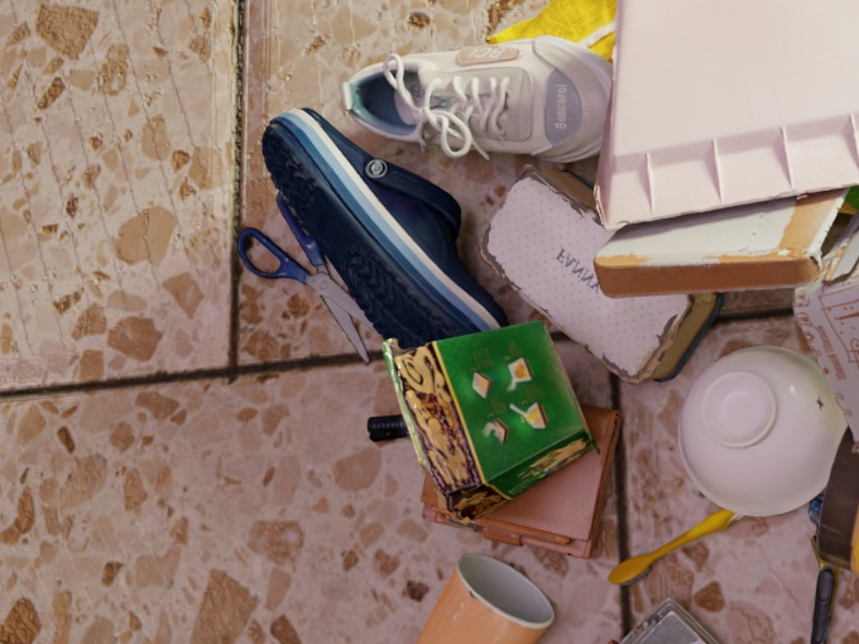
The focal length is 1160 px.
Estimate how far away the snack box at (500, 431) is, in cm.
77.0
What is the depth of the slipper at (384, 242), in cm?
88.1
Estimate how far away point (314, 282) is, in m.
0.938
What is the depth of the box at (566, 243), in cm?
82.4
